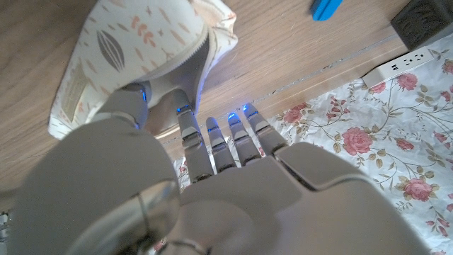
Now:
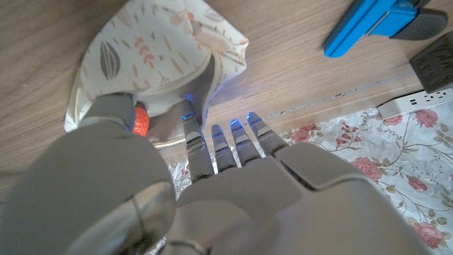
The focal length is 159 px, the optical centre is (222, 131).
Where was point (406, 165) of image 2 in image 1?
[393, 128]
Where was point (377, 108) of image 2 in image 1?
[362, 79]
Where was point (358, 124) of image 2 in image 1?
[346, 96]
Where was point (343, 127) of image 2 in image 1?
[332, 102]
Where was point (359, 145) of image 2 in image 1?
[348, 116]
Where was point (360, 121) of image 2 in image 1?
[347, 93]
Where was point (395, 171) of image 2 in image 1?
[383, 135]
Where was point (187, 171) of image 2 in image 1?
[185, 168]
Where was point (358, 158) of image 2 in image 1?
[349, 128]
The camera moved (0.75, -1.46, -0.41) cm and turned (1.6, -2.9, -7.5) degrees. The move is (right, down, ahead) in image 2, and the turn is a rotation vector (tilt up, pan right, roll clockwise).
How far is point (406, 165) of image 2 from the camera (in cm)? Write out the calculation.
Match in image 1: (393, 128)
Lens distortion: small
With the camera's turn undone = (393, 128) rotated by (-1.6, 2.9, 7.5) degrees = (410, 157)
Shift in y = 157 - 165 = -8 px, too small to triangulate
Depth by eye ≈ 46.7 cm
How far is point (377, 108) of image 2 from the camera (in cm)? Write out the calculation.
Match in image 1: (362, 79)
Lens distortion: small
With the camera's turn undone = (362, 79) rotated by (-1.6, 2.9, 7.5) degrees = (382, 101)
Shift in y = 101 - 108 = -7 px, too small to triangulate
Depth by eye ≈ 53.5 cm
